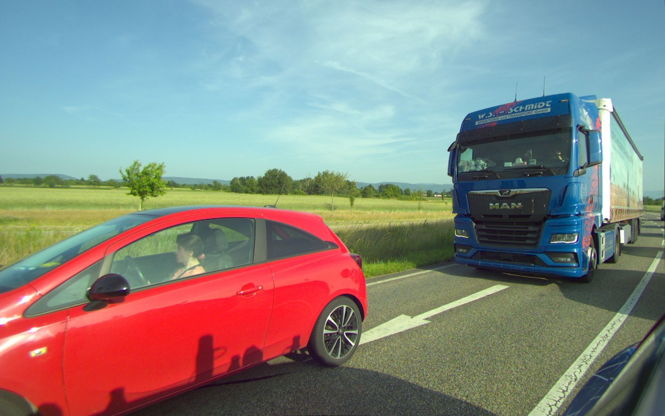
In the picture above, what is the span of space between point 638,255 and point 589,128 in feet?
20.3

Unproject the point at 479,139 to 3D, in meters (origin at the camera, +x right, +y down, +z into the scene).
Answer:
(3.38, -1.38, 7.65)

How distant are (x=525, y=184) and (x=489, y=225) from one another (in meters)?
1.06

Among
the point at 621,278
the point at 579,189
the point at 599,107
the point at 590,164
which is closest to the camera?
the point at 579,189

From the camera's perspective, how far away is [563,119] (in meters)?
6.46

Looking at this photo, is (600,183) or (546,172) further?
(600,183)

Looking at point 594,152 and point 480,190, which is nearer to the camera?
point 594,152

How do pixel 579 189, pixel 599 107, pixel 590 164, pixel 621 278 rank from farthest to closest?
pixel 599 107
pixel 621 278
pixel 590 164
pixel 579 189

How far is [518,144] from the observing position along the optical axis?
802cm

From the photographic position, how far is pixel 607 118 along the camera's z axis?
8055mm

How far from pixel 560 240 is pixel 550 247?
216mm

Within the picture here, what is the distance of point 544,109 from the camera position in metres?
6.70

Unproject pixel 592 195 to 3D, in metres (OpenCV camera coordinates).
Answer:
(5.17, -0.16, 6.73)

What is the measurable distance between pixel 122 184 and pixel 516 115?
84.5 ft

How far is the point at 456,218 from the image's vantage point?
7.75 m

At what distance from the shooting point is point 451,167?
8.17 meters

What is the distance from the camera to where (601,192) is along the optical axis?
7.57 metres

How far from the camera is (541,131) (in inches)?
264

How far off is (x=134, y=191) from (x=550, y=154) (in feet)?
79.4

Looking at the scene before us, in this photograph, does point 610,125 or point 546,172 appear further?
point 610,125

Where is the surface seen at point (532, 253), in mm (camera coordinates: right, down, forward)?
(3964, 915, 6668)

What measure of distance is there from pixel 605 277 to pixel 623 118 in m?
5.34

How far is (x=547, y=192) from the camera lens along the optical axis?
641 centimetres
